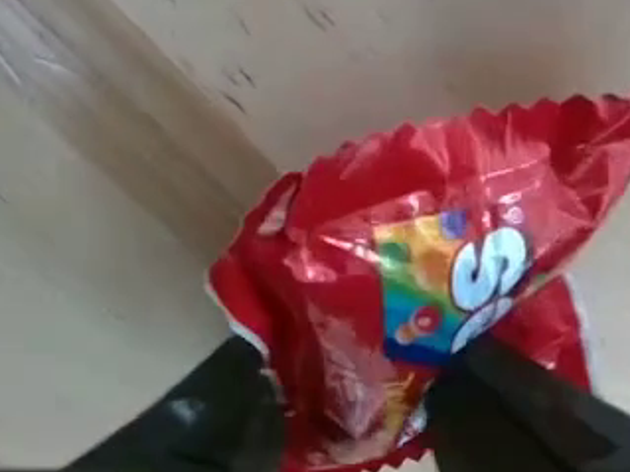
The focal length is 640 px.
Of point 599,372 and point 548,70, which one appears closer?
point 548,70

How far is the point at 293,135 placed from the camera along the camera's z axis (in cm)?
9.6

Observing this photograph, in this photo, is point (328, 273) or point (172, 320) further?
point (172, 320)

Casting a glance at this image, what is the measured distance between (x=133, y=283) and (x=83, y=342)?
0.55 inches

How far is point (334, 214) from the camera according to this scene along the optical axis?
0.078m

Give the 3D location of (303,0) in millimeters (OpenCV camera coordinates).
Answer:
(-2, -33, 89)

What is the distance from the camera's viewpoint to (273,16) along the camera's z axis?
0.292 feet

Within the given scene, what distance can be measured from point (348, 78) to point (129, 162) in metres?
0.035

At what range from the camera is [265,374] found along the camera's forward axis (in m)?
0.082

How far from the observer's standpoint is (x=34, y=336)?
104 mm

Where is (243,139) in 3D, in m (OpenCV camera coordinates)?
(-0.011, -0.014, 0.095)

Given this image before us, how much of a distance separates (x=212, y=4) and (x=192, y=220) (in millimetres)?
32

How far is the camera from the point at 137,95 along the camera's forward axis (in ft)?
0.298

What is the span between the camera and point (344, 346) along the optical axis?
0.083m

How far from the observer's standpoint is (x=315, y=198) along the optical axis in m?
0.079

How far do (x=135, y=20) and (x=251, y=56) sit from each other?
16mm

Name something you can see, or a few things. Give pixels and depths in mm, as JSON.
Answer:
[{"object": "red square candy packet", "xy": [449, 275], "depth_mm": 81}]

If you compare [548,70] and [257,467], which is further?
[548,70]
